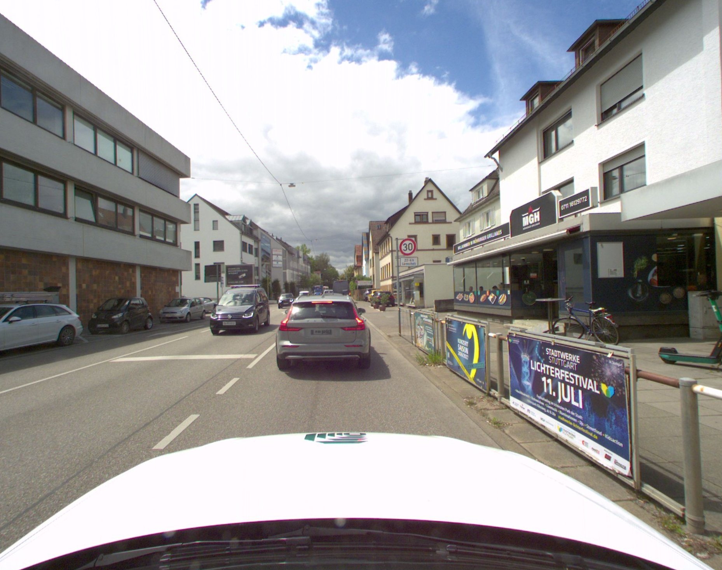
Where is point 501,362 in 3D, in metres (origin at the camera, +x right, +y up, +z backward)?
(1.78, -1.00, -5.03)

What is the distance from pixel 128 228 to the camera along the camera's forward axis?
70.7 ft

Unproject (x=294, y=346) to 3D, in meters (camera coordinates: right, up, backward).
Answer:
(-1.20, -1.08, -6.55)

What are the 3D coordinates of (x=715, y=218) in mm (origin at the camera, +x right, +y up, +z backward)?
(8490, 1571, -9867)

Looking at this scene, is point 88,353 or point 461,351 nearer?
point 461,351

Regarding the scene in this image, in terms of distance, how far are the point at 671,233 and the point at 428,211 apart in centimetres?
3336

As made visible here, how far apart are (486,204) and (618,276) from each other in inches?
870

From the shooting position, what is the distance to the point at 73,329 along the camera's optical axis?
11969 millimetres

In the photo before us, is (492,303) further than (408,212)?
No

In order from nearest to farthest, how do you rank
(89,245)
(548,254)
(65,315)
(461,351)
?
(461,351) < (65,315) < (548,254) < (89,245)

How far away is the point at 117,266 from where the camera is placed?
2034 centimetres

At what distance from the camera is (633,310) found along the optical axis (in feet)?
32.4

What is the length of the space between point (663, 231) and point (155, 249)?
80.6 ft

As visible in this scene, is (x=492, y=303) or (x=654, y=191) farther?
(x=492, y=303)

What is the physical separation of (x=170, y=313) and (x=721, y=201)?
865 inches

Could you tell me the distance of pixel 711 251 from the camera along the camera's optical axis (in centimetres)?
1002

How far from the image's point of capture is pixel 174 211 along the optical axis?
25.8m

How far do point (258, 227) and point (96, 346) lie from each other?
54131mm

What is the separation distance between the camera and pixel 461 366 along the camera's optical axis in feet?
20.9

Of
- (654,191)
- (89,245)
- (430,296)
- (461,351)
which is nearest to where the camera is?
(461,351)

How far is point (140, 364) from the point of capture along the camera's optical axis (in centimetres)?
819

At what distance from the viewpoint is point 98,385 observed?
19.7ft

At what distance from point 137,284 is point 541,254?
2180cm
